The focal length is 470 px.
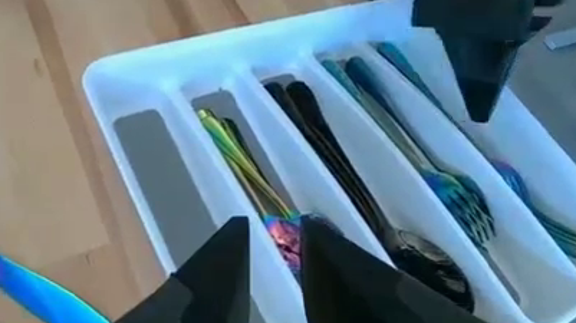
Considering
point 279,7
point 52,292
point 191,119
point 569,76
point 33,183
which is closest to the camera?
point 52,292

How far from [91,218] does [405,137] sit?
0.813 feet

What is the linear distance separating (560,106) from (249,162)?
2.202m

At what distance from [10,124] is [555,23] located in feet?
9.052

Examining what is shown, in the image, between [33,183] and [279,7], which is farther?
[279,7]

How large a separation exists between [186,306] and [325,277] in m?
0.031

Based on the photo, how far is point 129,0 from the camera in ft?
1.255

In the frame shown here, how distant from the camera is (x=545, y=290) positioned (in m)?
0.336

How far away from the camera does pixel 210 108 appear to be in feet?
1.149

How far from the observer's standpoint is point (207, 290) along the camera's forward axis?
6.9cm

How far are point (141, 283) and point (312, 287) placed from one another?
0.675 feet

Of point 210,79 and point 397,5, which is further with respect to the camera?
point 397,5

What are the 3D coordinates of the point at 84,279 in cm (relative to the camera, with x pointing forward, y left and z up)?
(26.2, 11.9, -6.9)

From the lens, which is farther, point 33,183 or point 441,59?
point 441,59

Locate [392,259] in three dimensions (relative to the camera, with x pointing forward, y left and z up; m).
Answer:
(0.305, -0.065, -0.062)

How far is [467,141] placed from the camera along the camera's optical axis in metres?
0.372

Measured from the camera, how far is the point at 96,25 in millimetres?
358

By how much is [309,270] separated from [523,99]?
7.462 ft

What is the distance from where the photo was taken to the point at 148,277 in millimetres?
275

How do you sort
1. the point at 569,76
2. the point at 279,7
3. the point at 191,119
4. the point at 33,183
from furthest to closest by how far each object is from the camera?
the point at 569,76 → the point at 279,7 → the point at 191,119 → the point at 33,183

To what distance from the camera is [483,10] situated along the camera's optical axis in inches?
10.14

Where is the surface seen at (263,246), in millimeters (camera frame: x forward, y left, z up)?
(277, 15, -50)

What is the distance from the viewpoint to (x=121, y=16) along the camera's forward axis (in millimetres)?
371
